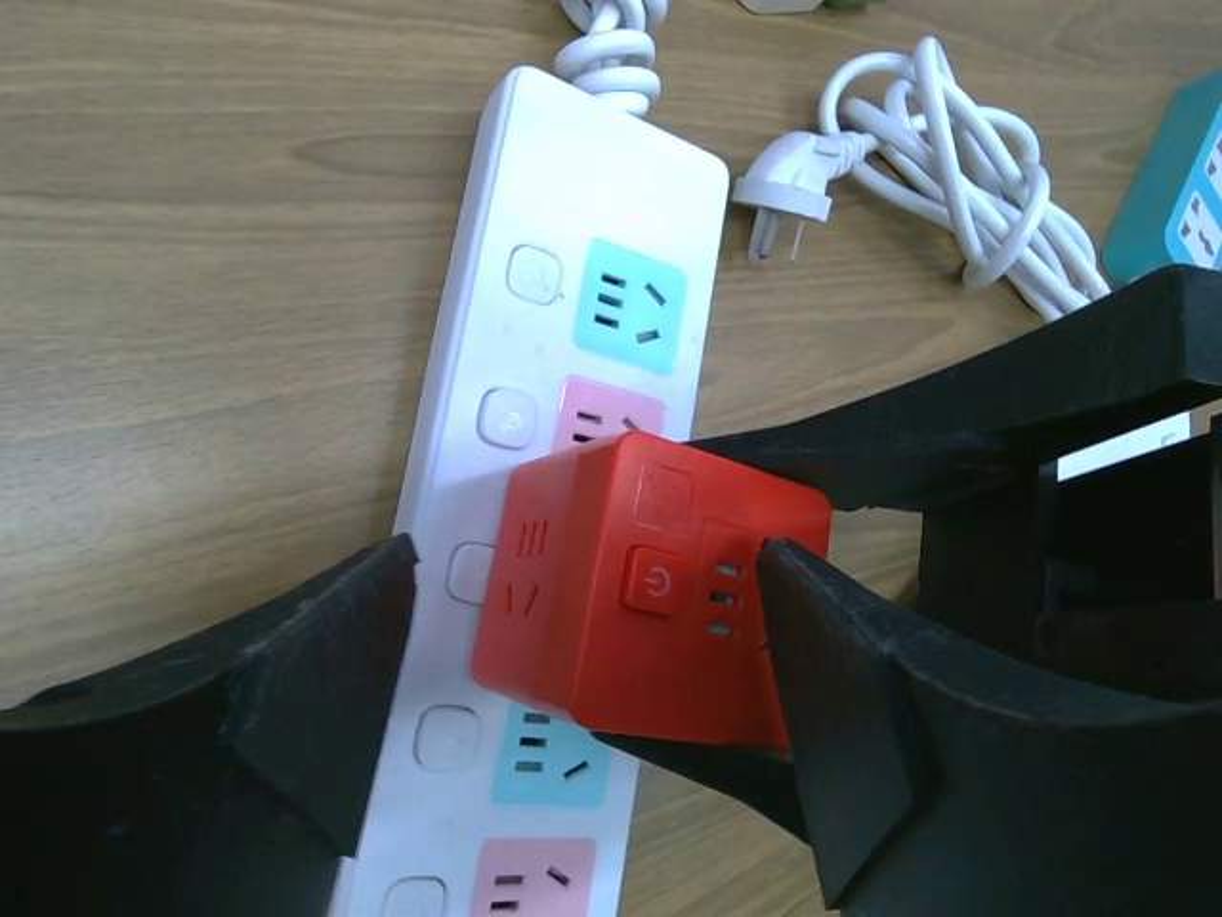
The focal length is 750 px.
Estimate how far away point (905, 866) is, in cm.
7.9
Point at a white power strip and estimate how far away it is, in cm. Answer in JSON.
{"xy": [583, 262], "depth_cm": 21.3}
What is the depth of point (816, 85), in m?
0.30
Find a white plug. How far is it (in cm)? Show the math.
Location: (791, 172)
Edges: (759, 157), (829, 213)
Size in the image = √((829 - 759)² + (213 - 157)²) = 90 px
Real size ≈ 3.2 cm
Distance from the camera = focal length × real size / size in the image = 750 × 3.2 / 90 = 26.7 cm
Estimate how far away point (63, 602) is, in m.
0.18
